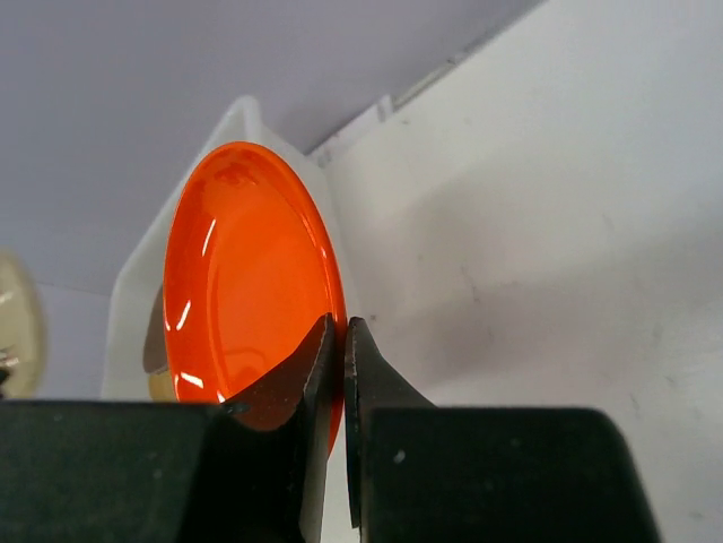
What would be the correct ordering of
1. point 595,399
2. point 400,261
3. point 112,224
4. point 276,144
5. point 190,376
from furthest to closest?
point 112,224 > point 276,144 > point 400,261 > point 595,399 > point 190,376

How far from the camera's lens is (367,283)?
43.9 cm

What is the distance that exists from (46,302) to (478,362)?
0.909 meters

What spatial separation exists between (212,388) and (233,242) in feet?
0.240

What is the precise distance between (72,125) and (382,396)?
59.6cm

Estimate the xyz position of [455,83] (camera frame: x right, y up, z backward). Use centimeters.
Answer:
(9.0, 18.7, -42.2)

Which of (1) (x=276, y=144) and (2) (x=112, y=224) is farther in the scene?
(2) (x=112, y=224)

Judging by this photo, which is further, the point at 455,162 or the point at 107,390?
the point at 107,390

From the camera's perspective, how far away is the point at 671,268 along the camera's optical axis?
0.829 feet

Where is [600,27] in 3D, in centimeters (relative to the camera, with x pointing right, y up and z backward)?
(17.8, 18.7, -32.6)

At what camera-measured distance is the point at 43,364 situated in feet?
1.298

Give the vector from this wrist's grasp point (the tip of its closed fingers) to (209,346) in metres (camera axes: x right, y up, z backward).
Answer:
(-0.070, -0.018, -0.073)

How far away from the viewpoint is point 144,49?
436mm

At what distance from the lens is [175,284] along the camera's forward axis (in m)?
0.229

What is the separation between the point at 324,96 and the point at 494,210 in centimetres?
26.2

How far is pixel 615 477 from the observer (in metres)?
0.032

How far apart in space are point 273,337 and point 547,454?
0.544ft

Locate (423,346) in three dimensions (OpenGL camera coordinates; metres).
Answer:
(0.051, -0.057, -0.370)

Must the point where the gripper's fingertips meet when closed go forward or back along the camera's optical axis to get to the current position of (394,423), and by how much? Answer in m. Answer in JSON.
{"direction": "back", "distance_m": 0.116}

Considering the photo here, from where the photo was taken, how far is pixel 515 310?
1.041ft

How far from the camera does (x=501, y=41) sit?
39.4 cm

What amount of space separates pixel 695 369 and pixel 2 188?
31.68 inches

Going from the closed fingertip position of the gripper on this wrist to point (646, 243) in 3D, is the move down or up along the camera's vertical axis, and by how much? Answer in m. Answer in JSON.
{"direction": "up", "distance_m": 0.037}

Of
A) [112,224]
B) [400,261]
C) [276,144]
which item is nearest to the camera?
[400,261]

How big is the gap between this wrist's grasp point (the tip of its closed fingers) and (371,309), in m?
0.277

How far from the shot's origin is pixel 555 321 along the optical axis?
0.294 meters

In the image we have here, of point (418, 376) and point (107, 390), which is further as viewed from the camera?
point (107, 390)
